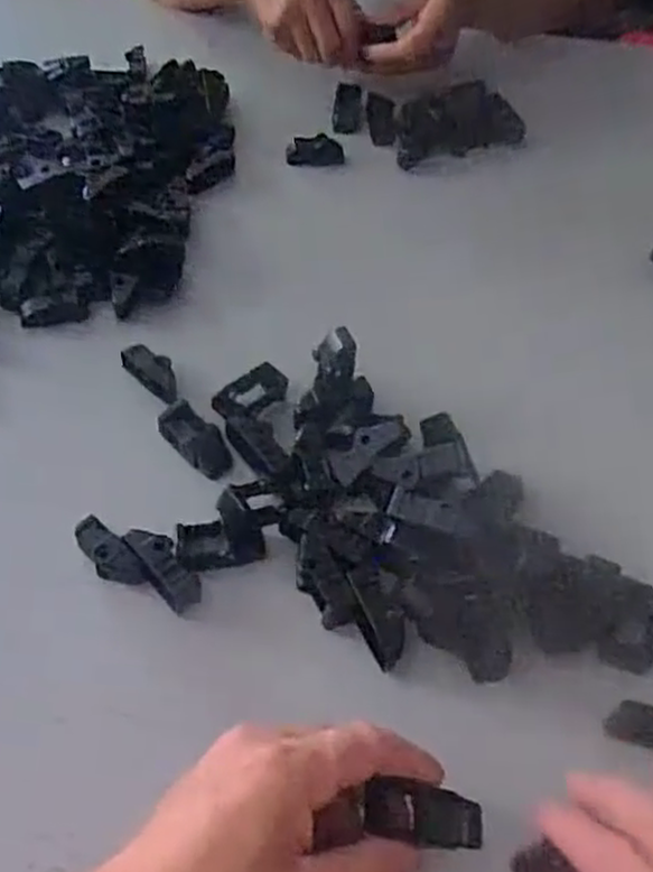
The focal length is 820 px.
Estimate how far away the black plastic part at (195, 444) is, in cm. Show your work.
Edges: (166, 408), (230, 471)
Real size ≈ 5.4 cm
Size in the image = √((230 - 166)² + (471 - 408)²) = 90 px
Distance = focal length × real size / size in the image = 820 × 5.4 / 90 = 49.2 cm
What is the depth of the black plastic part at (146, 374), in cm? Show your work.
Edges: (121, 351), (178, 400)
Real size ≈ 4.7 cm
Size in the image = √((178 - 121)² + (400 - 351)²) = 75 px
Distance = focal length × real size / size in the image = 820 × 4.7 / 75 = 51.4 cm
